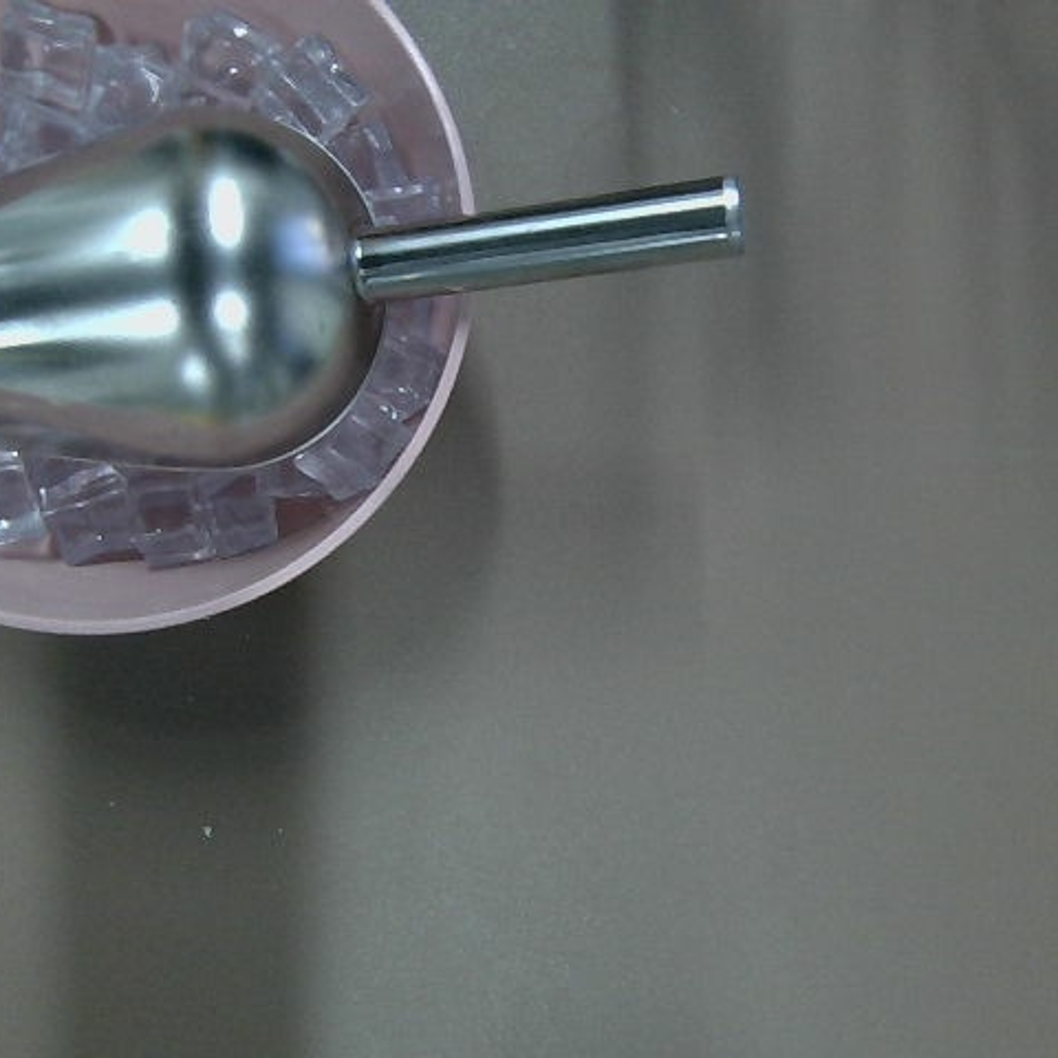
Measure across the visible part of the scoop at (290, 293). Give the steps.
Physical size ≈ 8.2 cm
Opposite edges: (222, 110), (336, 418)
Size in pixels = √((336 − 222)² + (418 − 110)²) = 328 px
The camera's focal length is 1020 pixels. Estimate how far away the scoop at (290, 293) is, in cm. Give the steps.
Distance = focal length × physical size ÷ size in pixels = 1020 × 8.2 ÷ 328 = 25.5 cm
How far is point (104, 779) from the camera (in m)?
0.358
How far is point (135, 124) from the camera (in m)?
0.269
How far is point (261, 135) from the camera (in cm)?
25.7
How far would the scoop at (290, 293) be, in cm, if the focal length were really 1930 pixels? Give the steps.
Distance = focal length × physical size ÷ size in pixels = 1930 × 8.2 ÷ 328 = 48.2 cm
